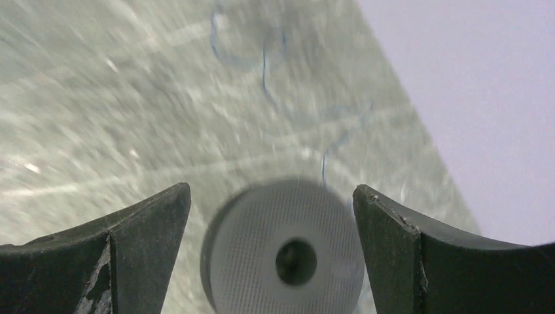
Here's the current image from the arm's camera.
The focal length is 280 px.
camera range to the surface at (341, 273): 35.0 centimeters
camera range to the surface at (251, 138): 40.3 centimeters
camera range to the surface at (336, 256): 35.1 centimeters
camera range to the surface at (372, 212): 11.8 centimeters
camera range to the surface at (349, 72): 50.8 centimeters
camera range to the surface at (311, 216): 34.6 centimeters
